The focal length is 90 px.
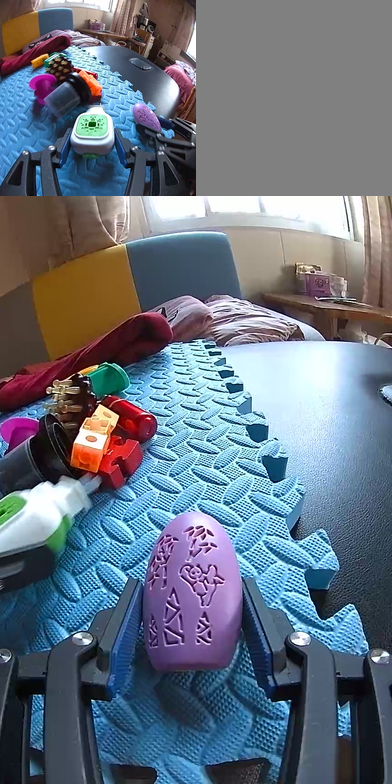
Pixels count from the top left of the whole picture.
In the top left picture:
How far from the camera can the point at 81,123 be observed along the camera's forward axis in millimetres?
105

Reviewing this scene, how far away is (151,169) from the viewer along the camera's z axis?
0.187 feet

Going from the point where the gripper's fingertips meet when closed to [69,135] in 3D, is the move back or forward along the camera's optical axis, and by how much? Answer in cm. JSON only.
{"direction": "back", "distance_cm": 3.1}

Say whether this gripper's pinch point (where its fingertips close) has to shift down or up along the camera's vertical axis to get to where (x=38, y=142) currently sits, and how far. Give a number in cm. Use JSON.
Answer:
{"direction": "down", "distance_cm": 2.2}

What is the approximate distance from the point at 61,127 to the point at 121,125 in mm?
105

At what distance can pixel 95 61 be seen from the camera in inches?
12.09

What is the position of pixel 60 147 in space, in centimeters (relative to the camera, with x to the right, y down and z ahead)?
(-3.5, 4.6, 7.2)

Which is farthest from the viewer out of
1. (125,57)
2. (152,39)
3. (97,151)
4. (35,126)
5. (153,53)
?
(153,53)

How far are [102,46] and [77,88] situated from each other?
1.729 feet

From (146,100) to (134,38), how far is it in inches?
65.14

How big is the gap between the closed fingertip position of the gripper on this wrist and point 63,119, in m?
0.054

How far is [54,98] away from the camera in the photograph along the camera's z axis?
120mm

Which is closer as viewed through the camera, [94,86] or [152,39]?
[94,86]

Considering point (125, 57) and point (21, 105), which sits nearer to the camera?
point (21, 105)

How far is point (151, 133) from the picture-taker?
11.8 centimetres

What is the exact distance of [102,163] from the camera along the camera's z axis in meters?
0.109

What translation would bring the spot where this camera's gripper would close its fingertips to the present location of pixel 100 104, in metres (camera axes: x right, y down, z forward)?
(0.013, -0.033, 0.056)

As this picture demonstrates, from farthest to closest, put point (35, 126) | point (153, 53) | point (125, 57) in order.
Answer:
point (153, 53) > point (125, 57) > point (35, 126)

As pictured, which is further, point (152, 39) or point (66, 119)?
point (152, 39)

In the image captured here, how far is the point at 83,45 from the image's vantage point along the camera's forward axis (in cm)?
50.3

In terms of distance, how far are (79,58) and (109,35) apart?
2.665 ft

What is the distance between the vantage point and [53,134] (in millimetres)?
124

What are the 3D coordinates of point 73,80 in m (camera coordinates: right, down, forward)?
(-0.037, -0.028, 0.139)

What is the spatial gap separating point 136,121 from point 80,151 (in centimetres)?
11.2

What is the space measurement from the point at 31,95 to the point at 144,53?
2.353m

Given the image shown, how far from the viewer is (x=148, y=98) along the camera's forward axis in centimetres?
26.1

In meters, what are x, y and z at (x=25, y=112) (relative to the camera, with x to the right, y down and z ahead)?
(-0.140, 0.026, 0.137)
